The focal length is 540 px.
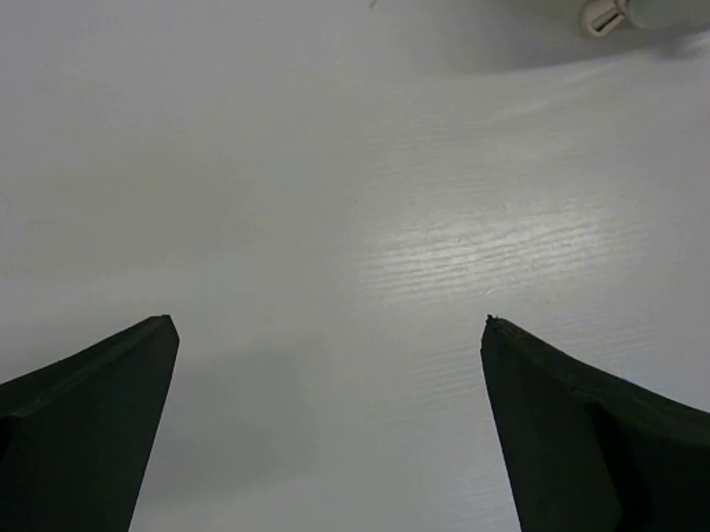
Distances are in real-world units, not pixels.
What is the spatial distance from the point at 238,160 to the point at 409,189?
4.36 inches

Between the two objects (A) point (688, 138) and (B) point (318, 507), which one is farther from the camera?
(A) point (688, 138)

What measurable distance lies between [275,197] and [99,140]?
0.115m

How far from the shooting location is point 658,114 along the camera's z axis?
372 millimetres

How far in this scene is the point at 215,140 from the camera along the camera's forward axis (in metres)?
0.339

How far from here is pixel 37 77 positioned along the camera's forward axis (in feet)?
1.083

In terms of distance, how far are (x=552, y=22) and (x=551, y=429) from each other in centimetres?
34.7

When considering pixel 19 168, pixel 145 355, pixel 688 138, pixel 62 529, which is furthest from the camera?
pixel 688 138

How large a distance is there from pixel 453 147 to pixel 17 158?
0.901ft

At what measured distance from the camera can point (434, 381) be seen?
34.5 cm

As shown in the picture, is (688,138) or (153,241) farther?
(688,138)

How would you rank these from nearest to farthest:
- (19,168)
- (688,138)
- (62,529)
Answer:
(62,529)
(19,168)
(688,138)

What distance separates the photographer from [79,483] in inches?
3.87

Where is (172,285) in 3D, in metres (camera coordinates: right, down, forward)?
(-0.113, 0.012, 0.331)

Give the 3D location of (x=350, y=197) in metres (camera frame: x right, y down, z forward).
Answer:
(-0.003, -0.044, 0.346)

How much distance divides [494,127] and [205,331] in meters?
0.230

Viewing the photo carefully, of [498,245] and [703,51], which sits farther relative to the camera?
[703,51]

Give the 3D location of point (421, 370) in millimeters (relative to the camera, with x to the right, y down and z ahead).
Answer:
(42, 66, 344)

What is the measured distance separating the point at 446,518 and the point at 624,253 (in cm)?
21.0

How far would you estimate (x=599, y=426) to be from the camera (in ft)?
0.268

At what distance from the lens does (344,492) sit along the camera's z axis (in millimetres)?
335

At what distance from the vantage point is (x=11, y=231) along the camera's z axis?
0.323 metres

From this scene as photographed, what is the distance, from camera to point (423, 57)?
0.357m
